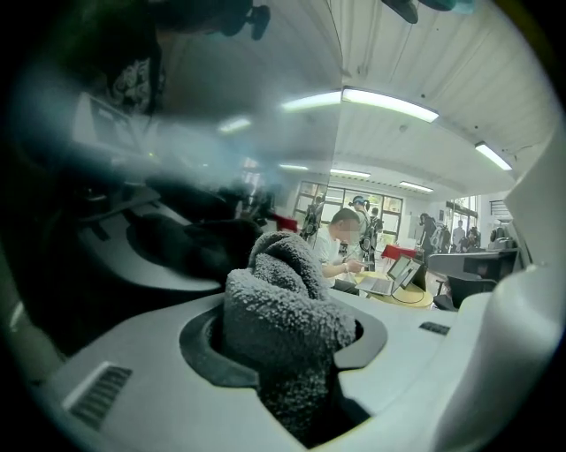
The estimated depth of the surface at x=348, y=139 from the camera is 8 ft.
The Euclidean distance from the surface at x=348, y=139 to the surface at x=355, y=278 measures 9 ft.
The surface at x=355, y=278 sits 3 ft from the camera.
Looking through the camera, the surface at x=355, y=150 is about 9 ft away.
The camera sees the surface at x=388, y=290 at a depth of 2 ft.
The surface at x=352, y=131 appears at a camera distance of 7 ft.
